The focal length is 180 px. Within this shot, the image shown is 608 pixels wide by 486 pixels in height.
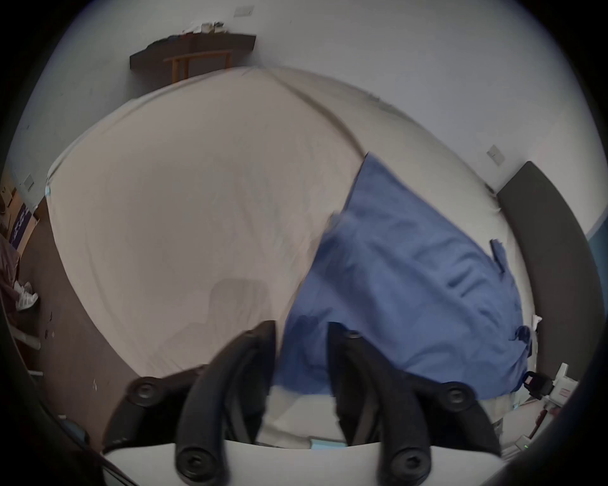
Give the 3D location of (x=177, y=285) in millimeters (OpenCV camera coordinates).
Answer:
(-117, 39, 137)

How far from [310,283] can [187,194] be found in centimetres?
17.7

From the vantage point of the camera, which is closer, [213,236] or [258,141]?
[213,236]

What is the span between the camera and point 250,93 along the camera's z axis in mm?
393

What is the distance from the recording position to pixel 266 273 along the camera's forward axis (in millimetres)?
167

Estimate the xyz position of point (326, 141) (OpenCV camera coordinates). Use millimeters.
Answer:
(44, -200, 315)

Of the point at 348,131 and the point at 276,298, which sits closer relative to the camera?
the point at 276,298

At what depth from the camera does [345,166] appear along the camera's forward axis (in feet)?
0.932

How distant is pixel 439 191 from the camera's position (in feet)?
1.230

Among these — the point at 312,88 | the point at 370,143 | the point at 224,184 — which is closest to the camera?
the point at 224,184

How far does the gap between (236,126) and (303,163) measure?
161 millimetres

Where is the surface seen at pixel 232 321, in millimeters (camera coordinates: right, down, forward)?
(-61, 67, 138)

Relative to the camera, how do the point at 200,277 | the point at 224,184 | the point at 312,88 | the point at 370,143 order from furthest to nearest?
the point at 312,88, the point at 370,143, the point at 224,184, the point at 200,277

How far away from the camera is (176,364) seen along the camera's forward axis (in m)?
0.103

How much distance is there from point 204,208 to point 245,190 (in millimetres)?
55

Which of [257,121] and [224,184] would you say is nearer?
[224,184]

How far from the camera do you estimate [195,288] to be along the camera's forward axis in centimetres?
14.2

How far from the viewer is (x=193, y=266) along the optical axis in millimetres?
150

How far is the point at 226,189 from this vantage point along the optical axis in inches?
7.92

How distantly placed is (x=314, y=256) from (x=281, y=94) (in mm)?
544

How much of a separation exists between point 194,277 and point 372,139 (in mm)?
481

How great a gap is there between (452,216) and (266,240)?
42.3 cm

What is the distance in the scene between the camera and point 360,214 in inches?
9.06
